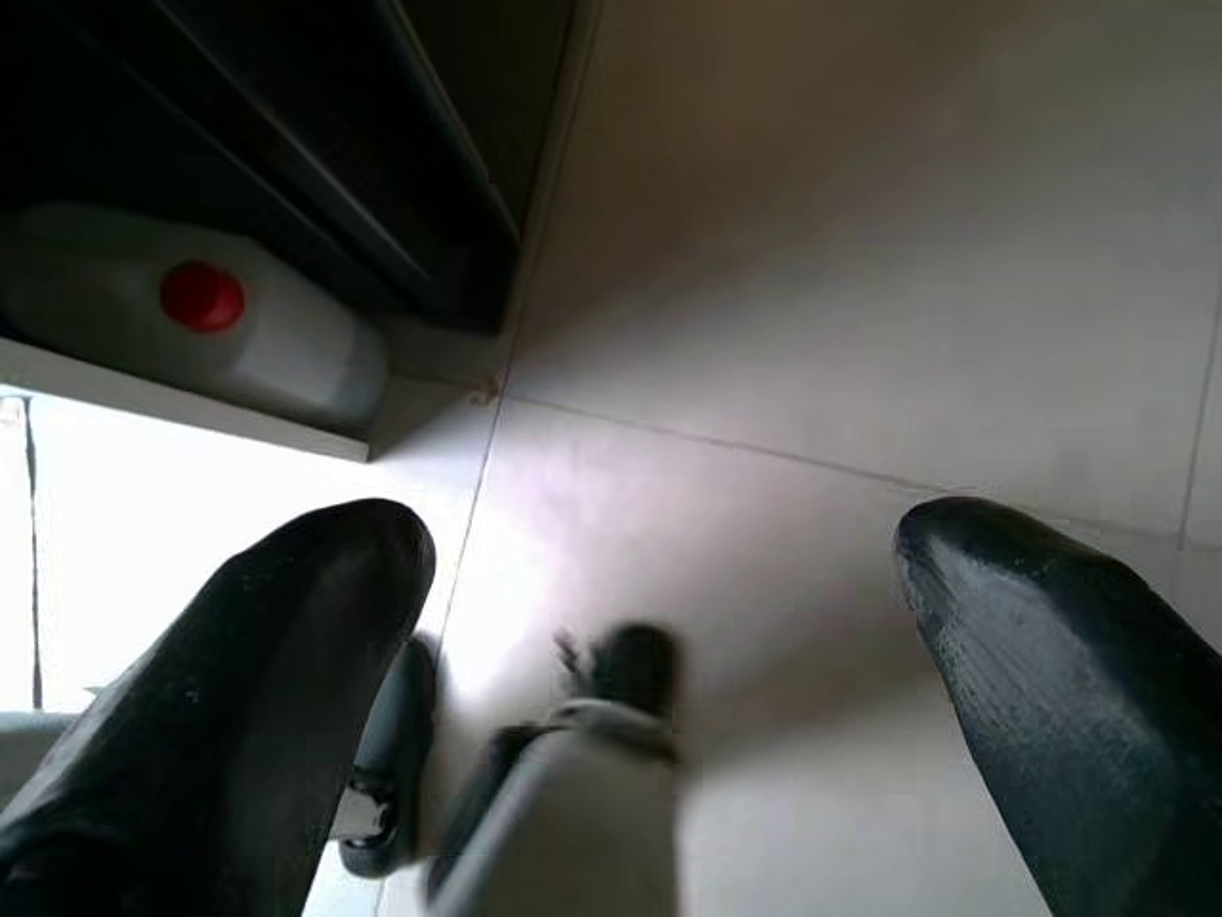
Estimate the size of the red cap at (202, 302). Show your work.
Physical size ≈ 4.4 cm
Opposite edges: (202, 262), (202, 333)
Apparent size = 333 − 262 = 71 px
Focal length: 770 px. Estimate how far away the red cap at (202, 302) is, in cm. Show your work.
Distance = focal length × physical size ÷ apparent size = 770 × 4.4 ÷ 71 = 47.7 cm
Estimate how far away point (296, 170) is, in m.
0.392
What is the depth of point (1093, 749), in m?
0.066
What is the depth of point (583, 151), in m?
0.723
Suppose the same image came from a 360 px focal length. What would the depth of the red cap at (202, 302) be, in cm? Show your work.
Distance = focal length × physical size ÷ apparent size = 360 × 4.4 ÷ 71 = 22.3 cm
